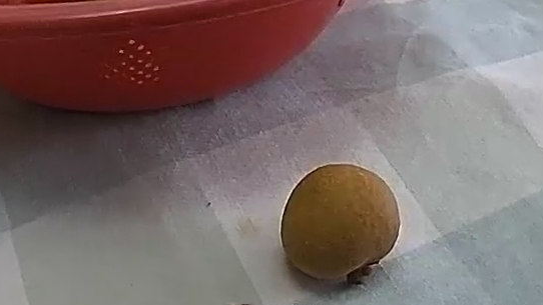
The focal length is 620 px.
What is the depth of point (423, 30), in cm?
22.4
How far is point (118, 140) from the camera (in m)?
0.182
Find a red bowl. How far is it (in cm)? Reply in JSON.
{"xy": [167, 49], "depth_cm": 14.9}
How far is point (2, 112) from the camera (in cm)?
19.0
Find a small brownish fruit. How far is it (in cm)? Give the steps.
Location: (340, 220)
Opposite edges: (282, 223), (399, 223)
Apparent size = 399 − 282 = 117 px
Real size ≈ 2.7 cm
Depth = focal length × real size ÷ apparent size = 620 × 2.7 ÷ 117 = 14.3 cm
